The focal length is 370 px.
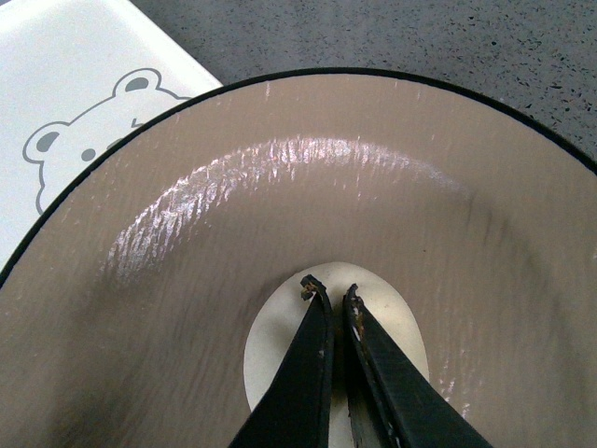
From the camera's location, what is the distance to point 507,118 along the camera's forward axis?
130mm

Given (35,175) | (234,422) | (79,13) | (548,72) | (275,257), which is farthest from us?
(79,13)

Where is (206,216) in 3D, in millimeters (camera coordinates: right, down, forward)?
(-38, -6, 156)

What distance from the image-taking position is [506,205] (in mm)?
125

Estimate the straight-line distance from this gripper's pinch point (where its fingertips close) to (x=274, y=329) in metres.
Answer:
0.017

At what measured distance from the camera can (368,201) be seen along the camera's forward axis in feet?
0.490

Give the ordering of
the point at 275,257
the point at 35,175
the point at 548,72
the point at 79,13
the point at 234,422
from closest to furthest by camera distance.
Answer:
the point at 234,422
the point at 275,257
the point at 548,72
the point at 35,175
the point at 79,13

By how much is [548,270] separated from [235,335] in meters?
0.105

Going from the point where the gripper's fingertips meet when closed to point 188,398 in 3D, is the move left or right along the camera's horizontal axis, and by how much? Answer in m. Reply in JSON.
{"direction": "left", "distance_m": 0.046}

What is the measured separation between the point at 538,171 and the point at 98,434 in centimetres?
16.7

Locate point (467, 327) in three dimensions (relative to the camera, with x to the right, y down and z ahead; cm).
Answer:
(5.5, 3.2, 12.0)

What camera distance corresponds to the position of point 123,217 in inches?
5.87

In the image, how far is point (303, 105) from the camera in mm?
157

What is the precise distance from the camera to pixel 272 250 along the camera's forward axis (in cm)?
14.9

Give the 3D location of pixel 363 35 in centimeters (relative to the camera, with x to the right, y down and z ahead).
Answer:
(4.2, -12.6, 24.0)

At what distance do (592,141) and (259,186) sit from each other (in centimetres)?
15.8

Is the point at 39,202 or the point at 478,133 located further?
the point at 39,202

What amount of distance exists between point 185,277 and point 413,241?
8.9 centimetres

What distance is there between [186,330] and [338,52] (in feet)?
0.625

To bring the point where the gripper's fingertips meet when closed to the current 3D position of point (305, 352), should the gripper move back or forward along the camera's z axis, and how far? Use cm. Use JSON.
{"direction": "back", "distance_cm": 2.8}

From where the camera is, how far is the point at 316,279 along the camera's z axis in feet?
0.327

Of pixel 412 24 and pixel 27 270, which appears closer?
pixel 27 270

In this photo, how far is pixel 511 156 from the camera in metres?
0.127

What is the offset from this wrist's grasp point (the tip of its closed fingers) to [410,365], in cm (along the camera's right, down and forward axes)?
(1.3, 0.5, -3.0)

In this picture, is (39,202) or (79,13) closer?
(39,202)

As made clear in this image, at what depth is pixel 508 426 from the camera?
4.05 inches

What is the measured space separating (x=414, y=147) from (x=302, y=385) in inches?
4.27
